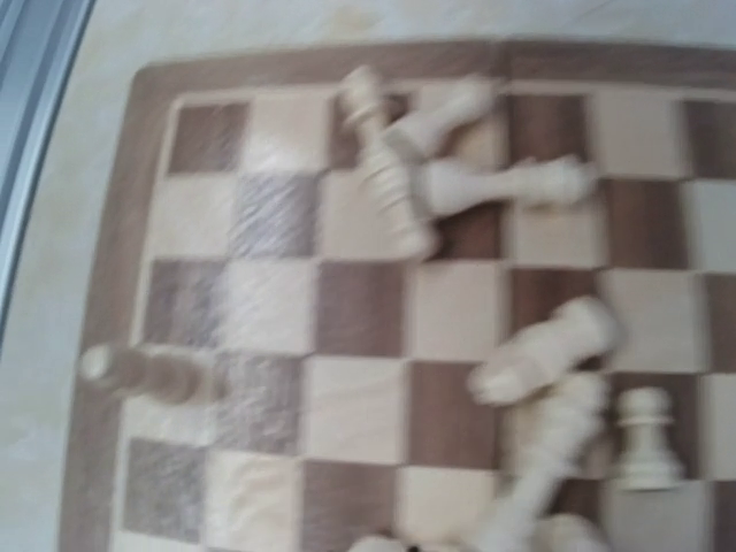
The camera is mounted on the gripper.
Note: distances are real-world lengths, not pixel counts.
The distance of the spot at 638,225 from the spot at 9,29 is about 32.3 cm.
In camera coordinates, the spot at 345,285 has a depth of 18.1 cm.
The distance from the spot at 170,53 to the spot at 524,167 is 17.6 cm.
Along the depth axis, the spot at 9,29 lies beyond the spot at 638,225 by 11.0 cm.
The camera depth at the spot at 660,251 is 16.7 cm.
From the camera's viewpoint, the closer of the spot at 524,167 and the spot at 211,212 is the spot at 524,167.
